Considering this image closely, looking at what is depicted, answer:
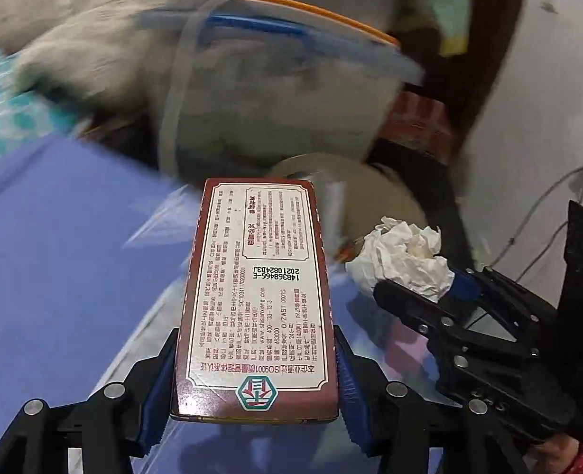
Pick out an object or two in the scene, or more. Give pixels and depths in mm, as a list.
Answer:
- flat maroon-bordered cardboard box (257,297): 108 mm

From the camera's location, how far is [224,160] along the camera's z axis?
519mm

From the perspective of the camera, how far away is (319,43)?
324 millimetres

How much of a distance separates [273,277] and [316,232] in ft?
0.104

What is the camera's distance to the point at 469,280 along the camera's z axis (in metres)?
0.175

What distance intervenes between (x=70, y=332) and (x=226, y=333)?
0.521 ft

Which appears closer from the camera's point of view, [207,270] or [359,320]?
[207,270]

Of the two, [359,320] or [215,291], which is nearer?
[215,291]

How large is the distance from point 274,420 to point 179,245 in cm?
19.6

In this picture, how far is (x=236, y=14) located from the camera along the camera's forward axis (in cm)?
30.3

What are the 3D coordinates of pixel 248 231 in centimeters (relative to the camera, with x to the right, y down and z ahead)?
(-1.9, -0.2, 12.8)

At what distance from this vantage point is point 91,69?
0.364 meters

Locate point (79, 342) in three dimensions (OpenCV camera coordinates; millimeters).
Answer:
(-152, 74, 159)

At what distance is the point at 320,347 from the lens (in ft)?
0.323

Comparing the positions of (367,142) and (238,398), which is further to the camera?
(367,142)

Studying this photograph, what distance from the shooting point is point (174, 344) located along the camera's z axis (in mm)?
95

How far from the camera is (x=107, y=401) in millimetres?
58

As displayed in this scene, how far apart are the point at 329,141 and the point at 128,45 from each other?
0.416m
